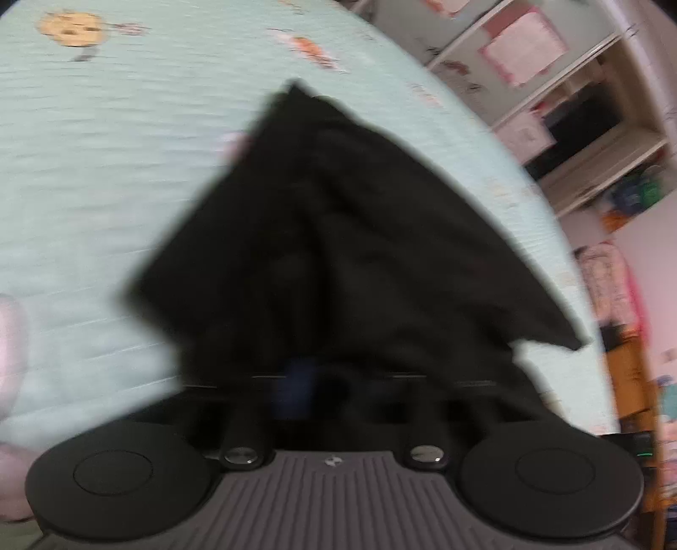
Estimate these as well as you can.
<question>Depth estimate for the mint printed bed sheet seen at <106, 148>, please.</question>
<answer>Somewhere near 13.7 cm.</answer>
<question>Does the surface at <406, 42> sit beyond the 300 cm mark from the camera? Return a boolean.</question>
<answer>False</answer>
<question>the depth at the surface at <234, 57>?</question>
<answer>Its depth is about 26.1 cm.</answer>
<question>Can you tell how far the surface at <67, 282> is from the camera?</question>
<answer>About 10.2 cm.</answer>
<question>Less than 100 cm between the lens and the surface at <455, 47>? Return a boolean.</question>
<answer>False</answer>
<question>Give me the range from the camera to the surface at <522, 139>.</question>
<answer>Approximately 193.9 cm.</answer>
